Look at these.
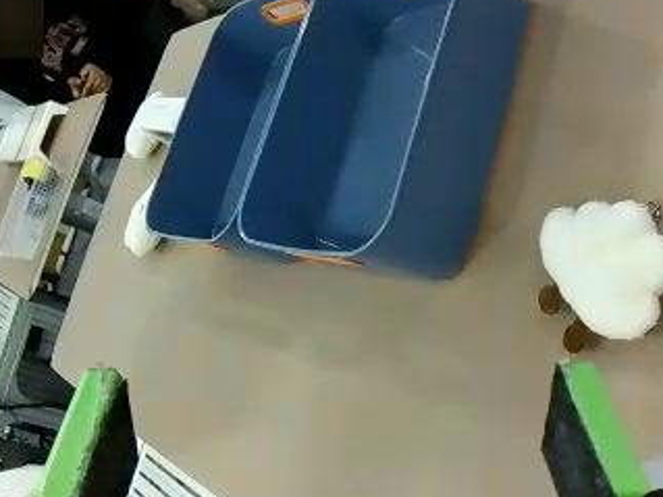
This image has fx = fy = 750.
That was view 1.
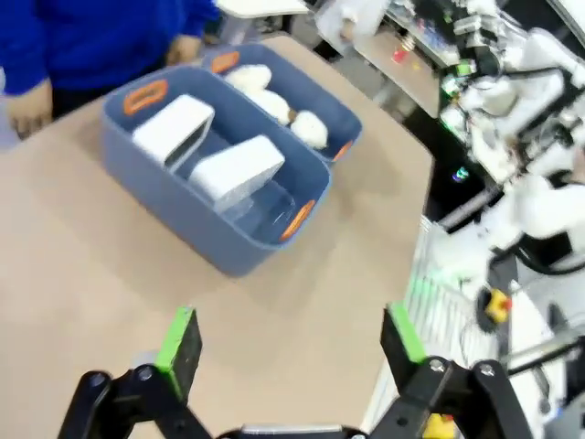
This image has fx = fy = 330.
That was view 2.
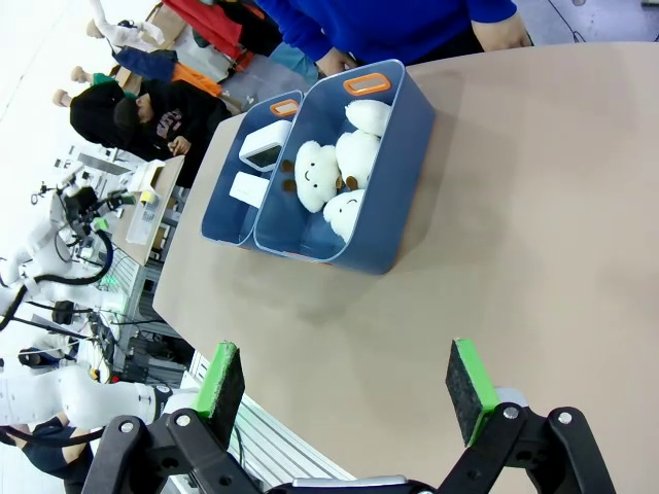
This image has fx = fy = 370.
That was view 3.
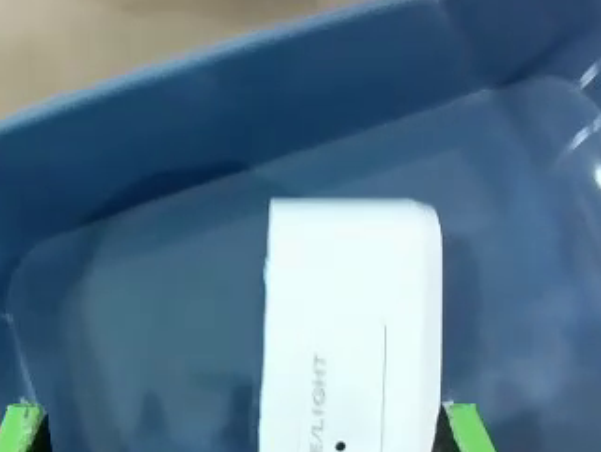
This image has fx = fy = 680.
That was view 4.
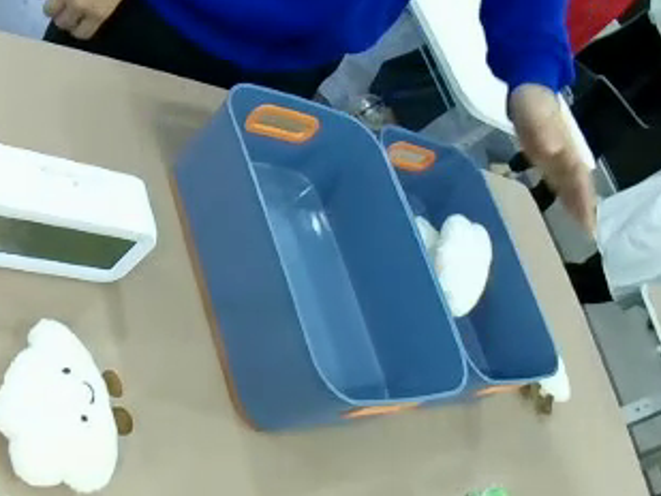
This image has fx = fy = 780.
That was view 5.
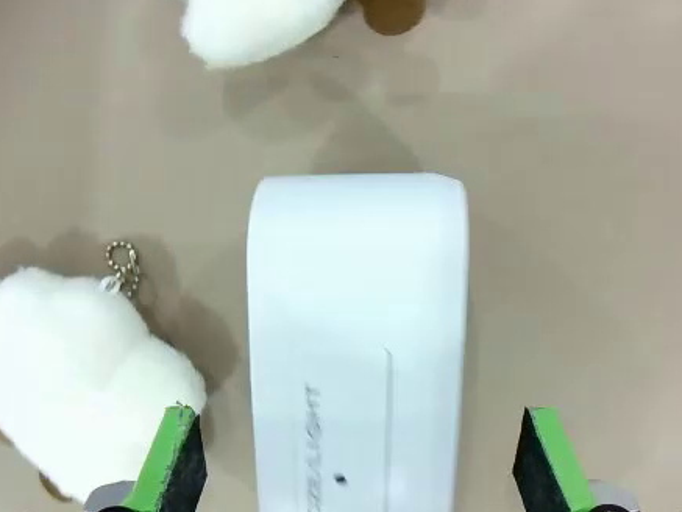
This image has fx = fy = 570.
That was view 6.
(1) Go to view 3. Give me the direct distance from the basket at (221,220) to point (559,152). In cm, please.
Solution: 58.4 cm
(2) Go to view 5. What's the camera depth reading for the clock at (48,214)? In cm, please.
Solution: 45.3 cm
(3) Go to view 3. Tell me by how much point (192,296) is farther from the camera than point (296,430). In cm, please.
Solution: 34.2 cm
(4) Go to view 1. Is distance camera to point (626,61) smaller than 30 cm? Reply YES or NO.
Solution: NO
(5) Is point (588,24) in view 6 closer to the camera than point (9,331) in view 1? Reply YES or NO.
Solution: YES
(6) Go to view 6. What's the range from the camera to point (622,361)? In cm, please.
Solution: 18.9 cm
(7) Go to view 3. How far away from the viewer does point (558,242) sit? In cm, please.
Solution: 32.4 cm
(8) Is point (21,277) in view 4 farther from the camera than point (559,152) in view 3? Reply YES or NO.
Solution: NO
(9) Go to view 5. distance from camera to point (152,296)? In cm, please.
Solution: 57.2 cm
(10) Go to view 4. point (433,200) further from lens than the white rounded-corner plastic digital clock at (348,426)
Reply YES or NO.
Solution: YES
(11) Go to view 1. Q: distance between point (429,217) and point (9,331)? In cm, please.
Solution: 168.4 cm
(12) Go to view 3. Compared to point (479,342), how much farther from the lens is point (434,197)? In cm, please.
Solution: 9.4 cm
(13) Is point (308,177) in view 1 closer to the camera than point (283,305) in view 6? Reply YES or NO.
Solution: NO
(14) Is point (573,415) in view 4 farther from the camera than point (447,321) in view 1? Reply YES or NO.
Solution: NO
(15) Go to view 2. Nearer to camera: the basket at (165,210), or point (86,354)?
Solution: Point (86,354)
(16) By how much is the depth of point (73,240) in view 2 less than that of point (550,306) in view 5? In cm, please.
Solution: 78.9 cm
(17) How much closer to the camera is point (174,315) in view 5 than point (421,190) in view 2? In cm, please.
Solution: 21.5 cm
